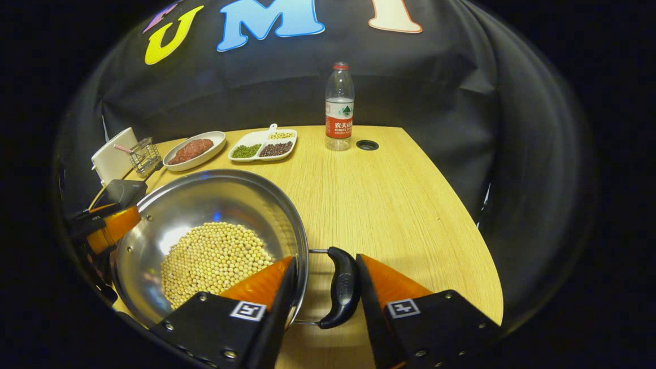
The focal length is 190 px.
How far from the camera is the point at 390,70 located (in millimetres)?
396

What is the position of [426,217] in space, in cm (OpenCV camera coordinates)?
(14.7, 5.6, 23.9)

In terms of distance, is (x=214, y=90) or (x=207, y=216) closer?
(x=207, y=216)

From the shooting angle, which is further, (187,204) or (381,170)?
(381,170)

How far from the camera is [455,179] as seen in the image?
52.2 cm

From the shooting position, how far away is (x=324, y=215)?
25.3cm

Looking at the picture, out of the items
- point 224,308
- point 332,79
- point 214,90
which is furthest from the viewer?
point 214,90

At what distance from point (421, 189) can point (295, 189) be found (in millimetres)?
219

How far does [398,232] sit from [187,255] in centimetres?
28.7

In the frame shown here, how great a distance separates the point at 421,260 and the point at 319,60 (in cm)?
55.9

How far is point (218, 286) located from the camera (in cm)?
14.4

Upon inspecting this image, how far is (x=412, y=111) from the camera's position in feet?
1.538

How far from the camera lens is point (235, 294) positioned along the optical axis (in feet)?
0.254

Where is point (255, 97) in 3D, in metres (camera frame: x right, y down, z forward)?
(-0.222, -0.306, 0.471)

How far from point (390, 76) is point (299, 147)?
0.351m

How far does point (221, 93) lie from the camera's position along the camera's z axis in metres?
0.450

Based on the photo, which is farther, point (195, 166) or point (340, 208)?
point (195, 166)

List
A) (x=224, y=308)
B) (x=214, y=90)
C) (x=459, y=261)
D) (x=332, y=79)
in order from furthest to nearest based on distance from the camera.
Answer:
(x=214, y=90) → (x=332, y=79) → (x=459, y=261) → (x=224, y=308)

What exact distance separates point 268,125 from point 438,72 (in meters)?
0.572

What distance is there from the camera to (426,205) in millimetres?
259

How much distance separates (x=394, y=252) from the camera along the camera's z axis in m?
0.197

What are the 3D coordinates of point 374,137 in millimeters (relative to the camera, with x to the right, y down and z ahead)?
(124, -141, 459)

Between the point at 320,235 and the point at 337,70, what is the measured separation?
347 mm
